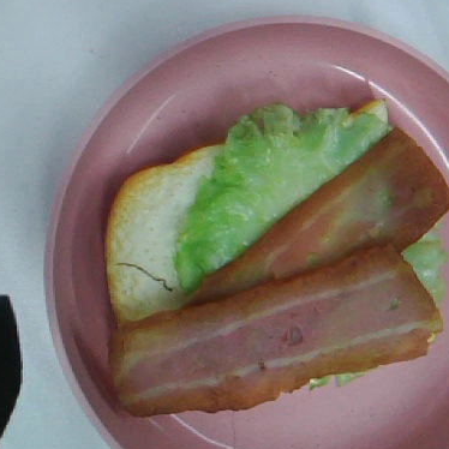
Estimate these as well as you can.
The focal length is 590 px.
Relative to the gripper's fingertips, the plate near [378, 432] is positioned 59 millimeters to the right, 130 millimeters down and 108 millimeters forward.
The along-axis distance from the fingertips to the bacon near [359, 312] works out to 106 millimeters.
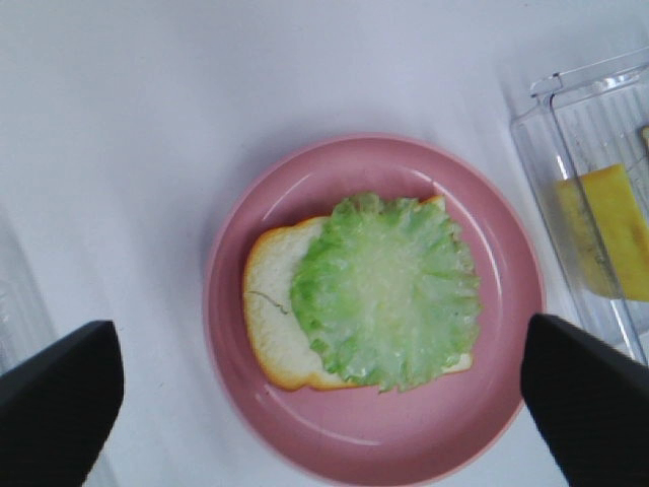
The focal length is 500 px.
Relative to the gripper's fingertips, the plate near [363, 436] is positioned 27 millimeters to the right, 158 millimeters down and 137 millimeters forward.
